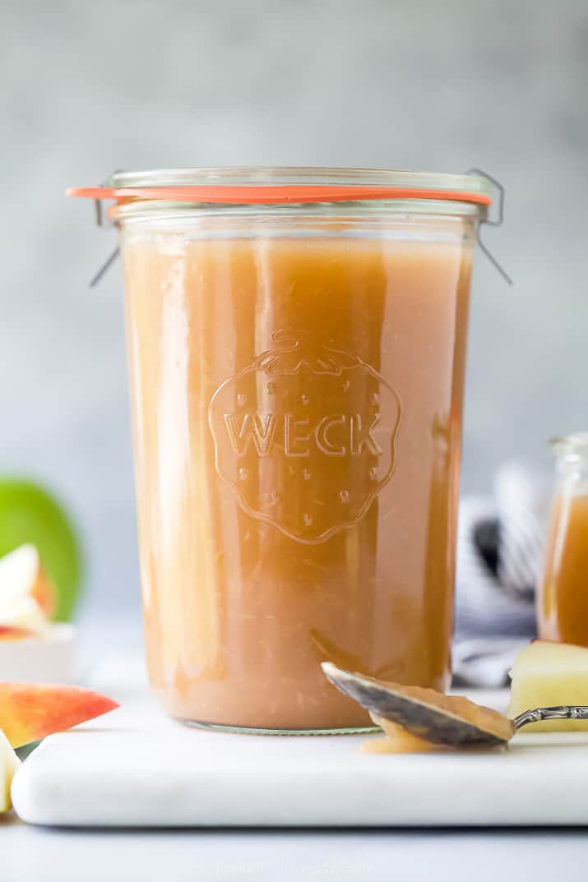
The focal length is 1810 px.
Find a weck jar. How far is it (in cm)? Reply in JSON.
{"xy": [293, 429], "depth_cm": 48.6}
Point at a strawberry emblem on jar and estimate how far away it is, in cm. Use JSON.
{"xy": [305, 436], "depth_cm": 48.6}
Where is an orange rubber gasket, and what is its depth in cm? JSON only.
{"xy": [270, 195], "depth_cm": 47.8}
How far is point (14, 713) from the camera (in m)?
0.506
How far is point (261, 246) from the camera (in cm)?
48.3
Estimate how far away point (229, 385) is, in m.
0.490
